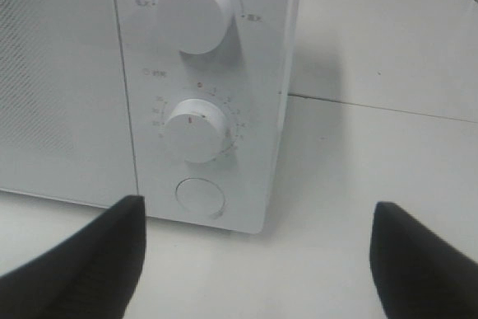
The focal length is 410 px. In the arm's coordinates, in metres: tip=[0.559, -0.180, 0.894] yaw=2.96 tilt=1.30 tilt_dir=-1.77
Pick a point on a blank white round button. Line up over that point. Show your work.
Blank white round button: pixel (200, 196)
Where the gripper would land: below the image
Offset right in the image: about -0.031 m
Offset up in the image: about 0.124 m
Image right, in the arm's axes = (cos(yaw), sin(yaw)) = (cos(2.96), sin(2.96)) = (-0.984, 0.181)
Image up, in the arm's axes = (-sin(yaw), cos(yaw)) = (-0.181, -0.984)
Move = offset right * image right + offset up * image up = -0.031 * (-0.984, 0.181) + 0.124 * (-0.181, -0.984) = (0.008, -0.128) m
Target = tip + move = (0.559, -0.180) + (0.008, -0.128) = (0.567, -0.308) m
Length of the move = sqrt(0.008^2 + (-0.128)^2) = 0.128 m
Lined up to begin with (within 0.02 m)? 0.128 >= 0.02, so no
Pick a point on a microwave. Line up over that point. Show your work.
Microwave: pixel (146, 46)
Where the gripper would land: below the image
Offset right in the image: about -0.064 m
Offset up in the image: about 0.138 m
Image right, in the arm's axes = (cos(yaw), sin(yaw)) = (cos(2.96), sin(2.96)) = (-0.984, 0.181)
Image up, in the arm's axes = (-sin(yaw), cos(yaw)) = (-0.181, -0.984)
Move = offset right * image right + offset up * image up = -0.064 * (-0.984, 0.181) + 0.138 * (-0.181, -0.984) = (0.038, -0.147) m
Target = tip + move = (0.559, -0.180) + (0.038, -0.147) = (0.597, -0.327) m
Length of the move = sqrt(0.038^2 + (-0.147)^2) = 0.152 m
Lined up to begin with (within 0.02 m)? 0.152 >= 0.02, so no
